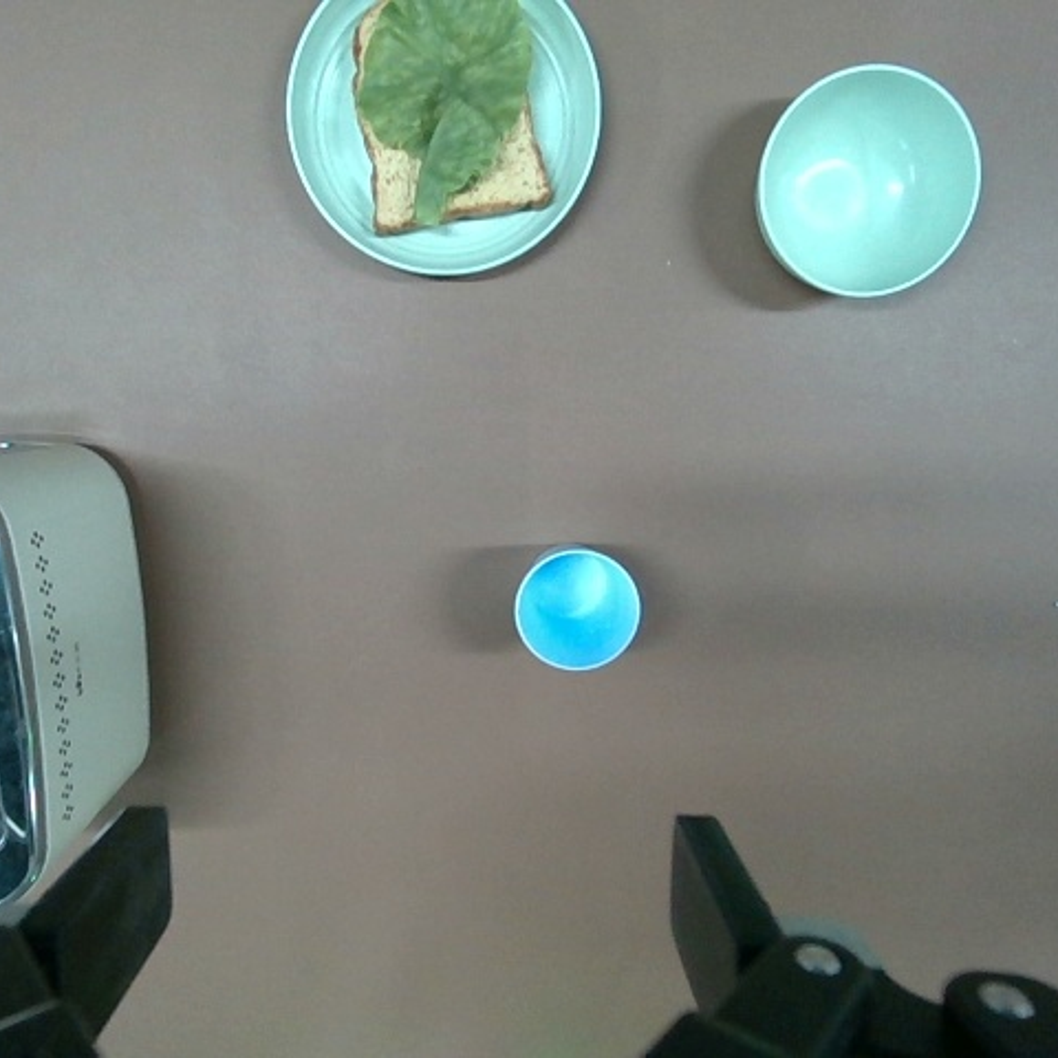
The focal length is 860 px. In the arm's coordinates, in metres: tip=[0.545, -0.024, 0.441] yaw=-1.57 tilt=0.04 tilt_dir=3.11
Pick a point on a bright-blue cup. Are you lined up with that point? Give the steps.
Bright-blue cup: pixel (580, 605)
Going straight down, the gripper lands at: (463, 545)
Gap right in the picture ≈ 0.082 m
Gap up in the picture ≈ -0.042 m
Picture right, in the arm's axes = (cos(yaw), sin(yaw)) = (cos(-1.57), sin(-1.57)) = (0.001, -1.000)
Picture up, in the arm's axes = (-sin(yaw), cos(yaw)) = (1.000, 0.001)
Move = gap right · picture right + gap up · picture up = 0.082 · (0.001, -1.000) + (-0.042) · (1.000, 0.001) = (-0.042, -0.082) m
Target = tip + move = (0.545, -0.024) + (-0.042, -0.082) = (0.503, -0.106) m
Distance to move = √((-0.042)² + (-0.082)²) = 0.092 m
Lined up (within 0.02 m)? 0.092 ≥ 0.02, so no
